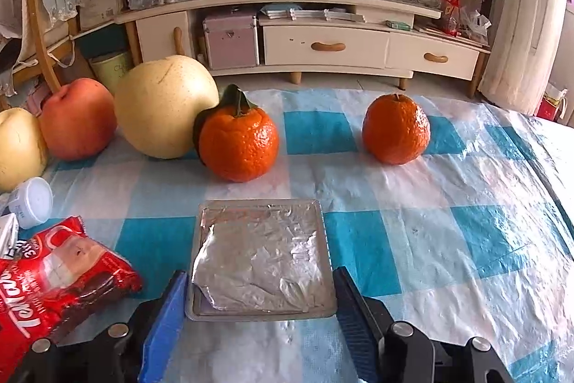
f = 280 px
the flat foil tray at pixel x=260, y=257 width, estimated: 6.1 centimeters
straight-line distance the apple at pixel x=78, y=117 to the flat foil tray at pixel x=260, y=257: 19.0 centimeters
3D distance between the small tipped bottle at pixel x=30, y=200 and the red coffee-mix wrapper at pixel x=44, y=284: 8.2 centimeters
